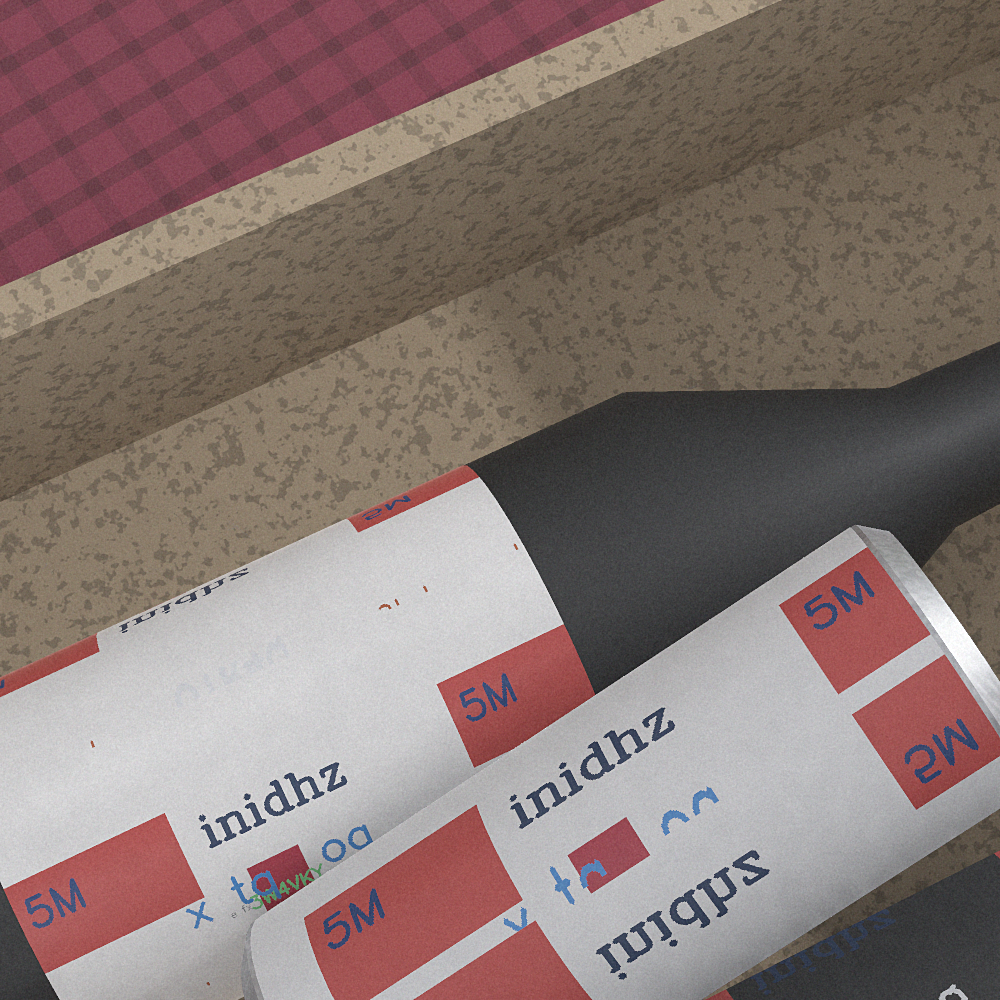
<question>What's the distance from my viewpoint to pixel (830, 479)? Tell me briefly.</question>
<answer>Around 39.7 cm.</answer>
<question>Depth of pixel (157, 686) from the viewer? Tell me briefly.</question>
<answer>Looks like 37.7 cm.</answer>
<question>Depth to pixel (796, 749), please. Tell me briefly.</question>
<answer>Roughly 32.8 cm.</answer>
